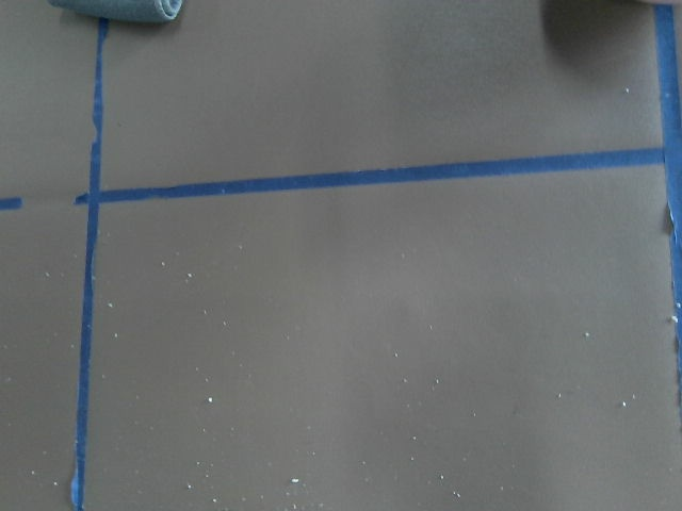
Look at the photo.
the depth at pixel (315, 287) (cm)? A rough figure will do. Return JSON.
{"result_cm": 33}
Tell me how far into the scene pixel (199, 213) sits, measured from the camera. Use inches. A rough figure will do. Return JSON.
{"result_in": 14}
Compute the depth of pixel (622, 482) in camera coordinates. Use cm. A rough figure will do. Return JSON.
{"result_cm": 28}
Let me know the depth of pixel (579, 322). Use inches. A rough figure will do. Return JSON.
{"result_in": 11}
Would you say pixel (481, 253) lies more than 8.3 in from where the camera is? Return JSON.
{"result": true}
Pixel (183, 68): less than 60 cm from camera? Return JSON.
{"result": true}
